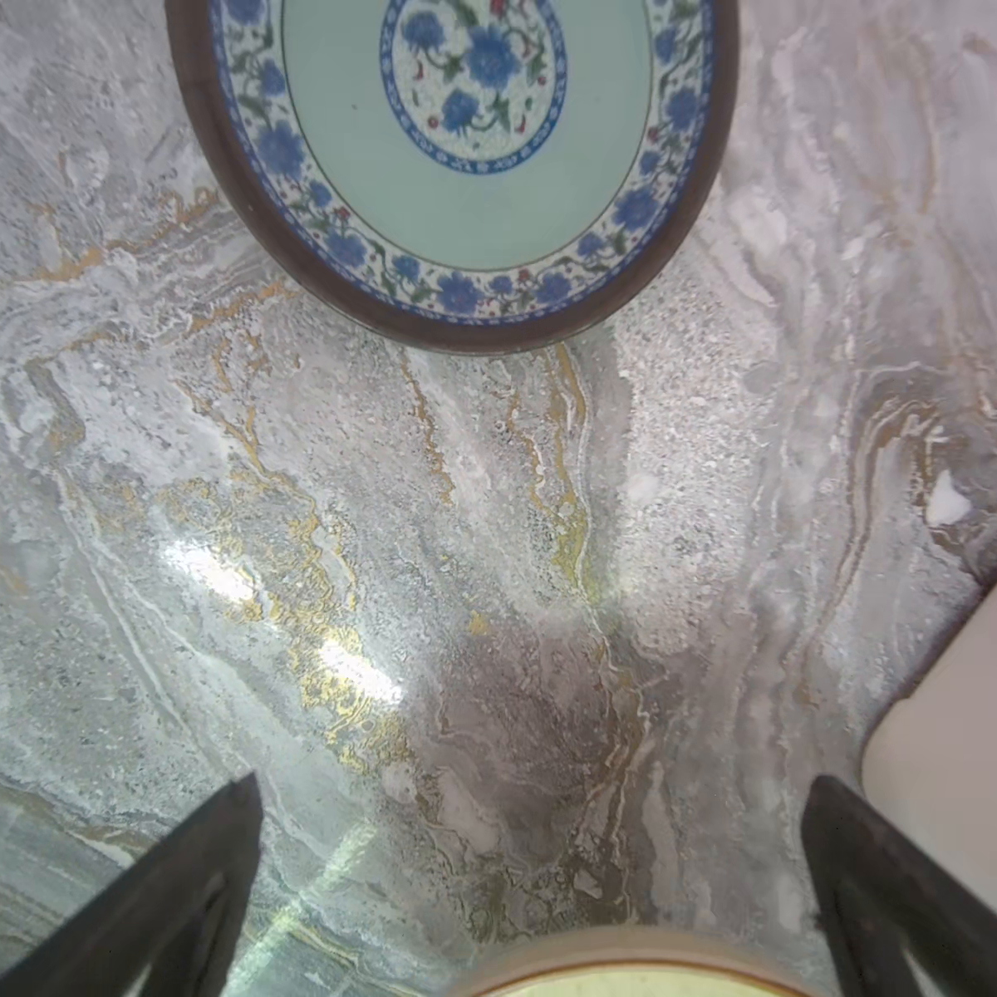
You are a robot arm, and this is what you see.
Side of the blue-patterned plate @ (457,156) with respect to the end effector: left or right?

left

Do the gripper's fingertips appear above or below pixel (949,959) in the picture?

above

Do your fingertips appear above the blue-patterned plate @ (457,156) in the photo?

no

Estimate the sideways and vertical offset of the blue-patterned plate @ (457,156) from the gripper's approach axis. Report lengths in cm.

left: 2.0 cm; up: 9.6 cm

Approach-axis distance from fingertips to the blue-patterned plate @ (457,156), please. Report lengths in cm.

roughly 13.2 cm

